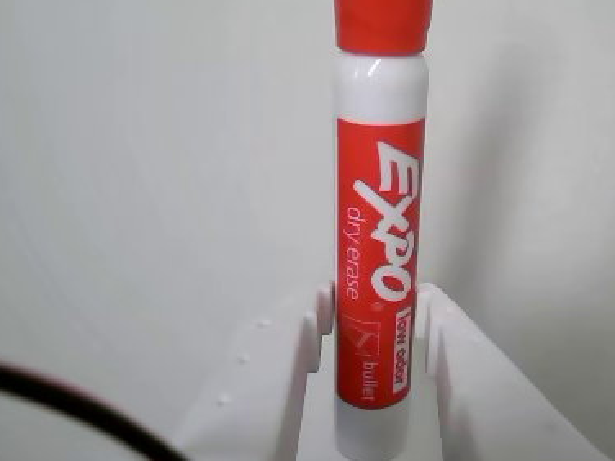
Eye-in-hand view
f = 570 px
the surface at <92, 170> compared to the red marker, nearer: the red marker
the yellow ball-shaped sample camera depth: yellow ball-shaped sample not found
